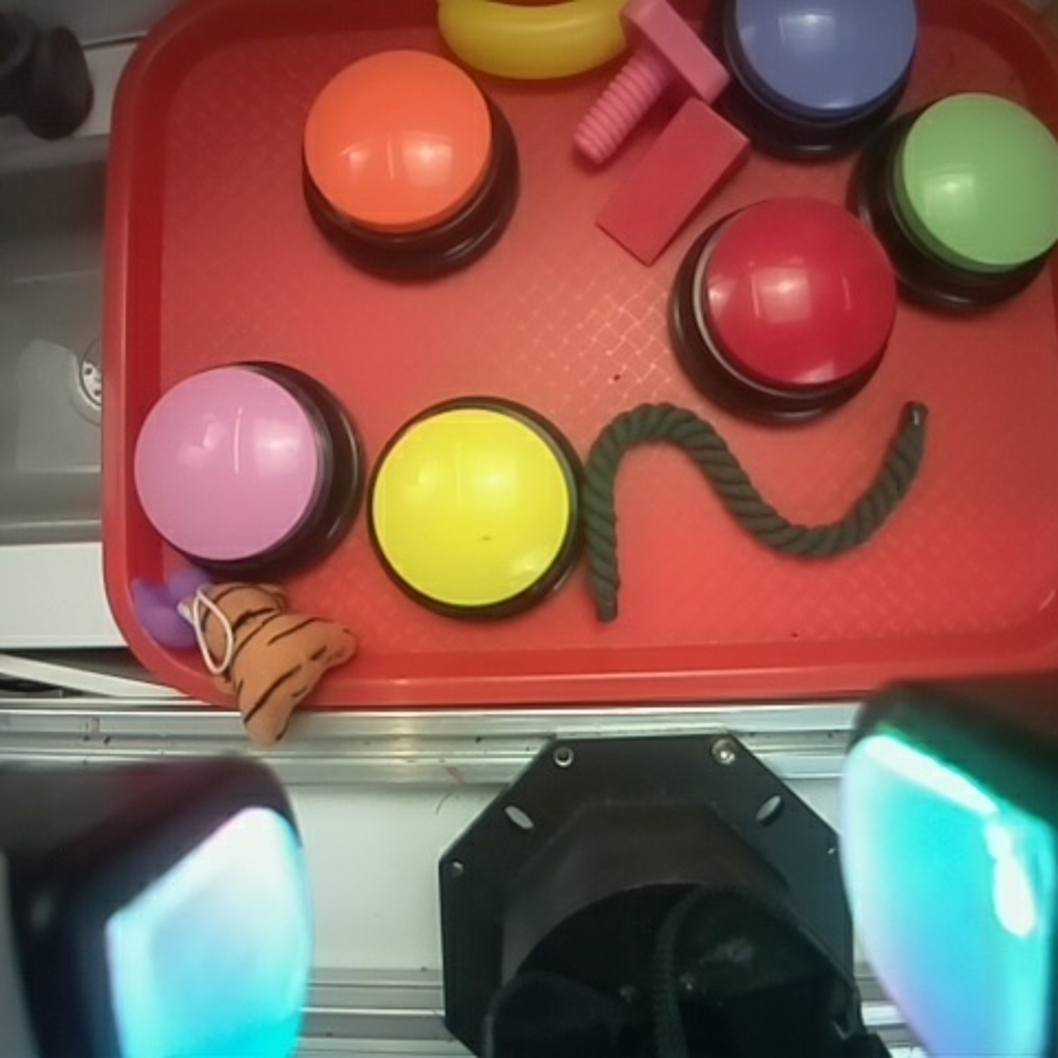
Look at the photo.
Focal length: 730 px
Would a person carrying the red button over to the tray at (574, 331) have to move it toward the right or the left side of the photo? left
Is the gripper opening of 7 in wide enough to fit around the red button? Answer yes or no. yes
